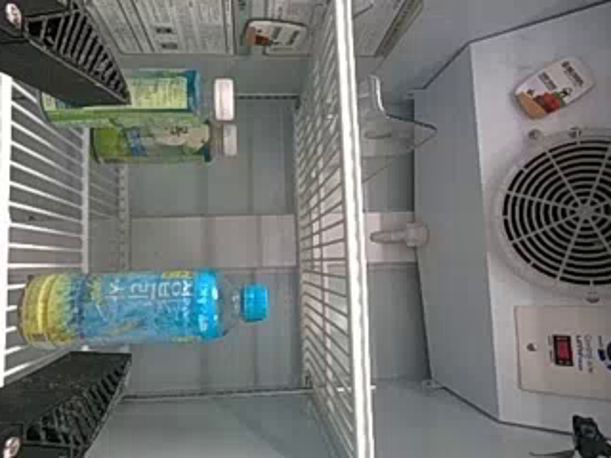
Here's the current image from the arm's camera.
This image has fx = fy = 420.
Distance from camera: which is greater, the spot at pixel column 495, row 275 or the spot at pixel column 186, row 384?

spot at pixel column 186, row 384

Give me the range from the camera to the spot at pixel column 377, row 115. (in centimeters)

37.9

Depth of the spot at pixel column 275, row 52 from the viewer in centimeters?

52.8

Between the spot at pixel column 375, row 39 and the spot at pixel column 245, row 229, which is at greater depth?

spot at pixel column 245, row 229

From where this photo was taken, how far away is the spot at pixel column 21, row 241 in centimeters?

55.8

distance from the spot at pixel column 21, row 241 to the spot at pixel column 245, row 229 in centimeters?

31.9

